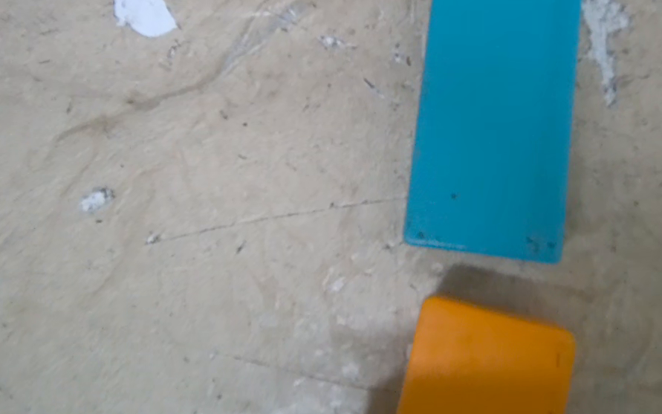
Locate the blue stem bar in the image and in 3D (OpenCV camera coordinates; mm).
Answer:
(499, 26), at (32, -32, 89)

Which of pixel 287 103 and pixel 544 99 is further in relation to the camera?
pixel 287 103

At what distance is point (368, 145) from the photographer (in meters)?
0.111

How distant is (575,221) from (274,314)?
6.6cm

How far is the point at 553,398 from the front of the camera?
0.083 m

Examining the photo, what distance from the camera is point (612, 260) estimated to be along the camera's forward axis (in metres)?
0.093

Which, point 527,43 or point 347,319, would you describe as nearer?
point 527,43

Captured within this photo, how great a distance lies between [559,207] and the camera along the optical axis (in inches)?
3.31

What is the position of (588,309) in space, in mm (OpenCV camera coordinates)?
(52, 20, 94)

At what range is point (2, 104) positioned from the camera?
0.139 m

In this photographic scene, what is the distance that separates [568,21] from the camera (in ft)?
0.280

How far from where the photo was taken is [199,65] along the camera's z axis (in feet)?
0.410

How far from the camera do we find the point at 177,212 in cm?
12.3

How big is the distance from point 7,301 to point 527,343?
0.375 ft

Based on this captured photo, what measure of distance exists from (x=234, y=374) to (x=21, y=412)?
0.048m

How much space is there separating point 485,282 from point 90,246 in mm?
88

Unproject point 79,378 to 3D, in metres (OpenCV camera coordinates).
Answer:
(-0.051, 0.034, 0.127)

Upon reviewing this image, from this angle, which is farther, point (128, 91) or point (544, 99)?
point (128, 91)
